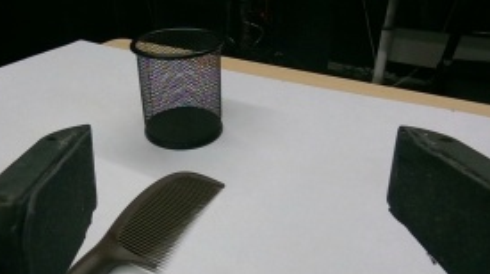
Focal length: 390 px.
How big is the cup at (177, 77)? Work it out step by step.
Real span ≈ 12.3 cm
Edge pixels: (177, 29), (177, 148)
Span in the image = 148 - 29 = 119 px
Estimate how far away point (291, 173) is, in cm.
34.2
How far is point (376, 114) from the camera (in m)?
0.431
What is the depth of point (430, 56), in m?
1.549
